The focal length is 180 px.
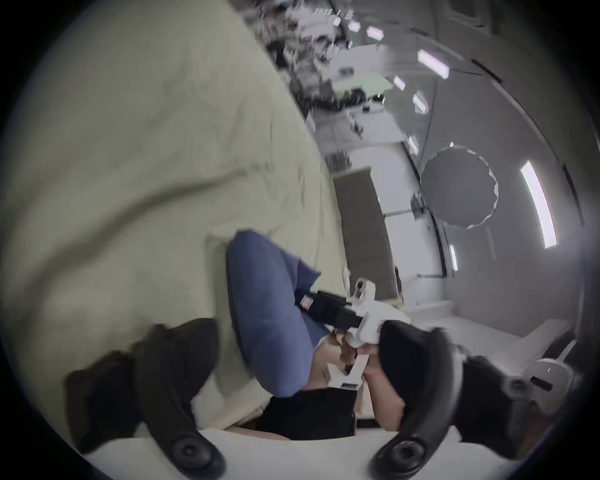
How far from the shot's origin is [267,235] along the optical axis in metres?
0.270

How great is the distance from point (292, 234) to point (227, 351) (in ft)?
0.867

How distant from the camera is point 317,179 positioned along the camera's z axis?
826 mm

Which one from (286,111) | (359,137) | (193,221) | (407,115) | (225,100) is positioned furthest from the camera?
(407,115)

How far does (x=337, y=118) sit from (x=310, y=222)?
360.9 centimetres

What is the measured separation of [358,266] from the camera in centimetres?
126.4

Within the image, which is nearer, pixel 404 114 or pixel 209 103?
pixel 209 103

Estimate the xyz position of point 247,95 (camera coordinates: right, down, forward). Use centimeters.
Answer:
(-10.3, -28.4, 26.0)

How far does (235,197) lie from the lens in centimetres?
20.5

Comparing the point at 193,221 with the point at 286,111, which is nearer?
the point at 193,221

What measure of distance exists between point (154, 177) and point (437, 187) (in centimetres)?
197.4

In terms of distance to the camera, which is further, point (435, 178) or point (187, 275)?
point (435, 178)

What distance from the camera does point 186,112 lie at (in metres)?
0.130

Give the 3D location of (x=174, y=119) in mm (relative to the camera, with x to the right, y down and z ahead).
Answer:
(-122, -118, 116)

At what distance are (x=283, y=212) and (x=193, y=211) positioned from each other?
219 mm

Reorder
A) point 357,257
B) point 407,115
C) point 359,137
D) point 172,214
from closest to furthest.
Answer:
point 172,214 → point 357,257 → point 359,137 → point 407,115

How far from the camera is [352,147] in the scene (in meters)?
2.719

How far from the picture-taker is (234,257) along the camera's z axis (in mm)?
171

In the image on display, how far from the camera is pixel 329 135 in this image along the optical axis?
299.2cm

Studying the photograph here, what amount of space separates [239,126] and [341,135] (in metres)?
3.314

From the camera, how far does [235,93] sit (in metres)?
0.223

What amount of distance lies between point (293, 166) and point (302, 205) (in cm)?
11.5

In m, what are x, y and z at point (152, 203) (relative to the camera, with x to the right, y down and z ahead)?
(-0.110, -0.028, 0.101)
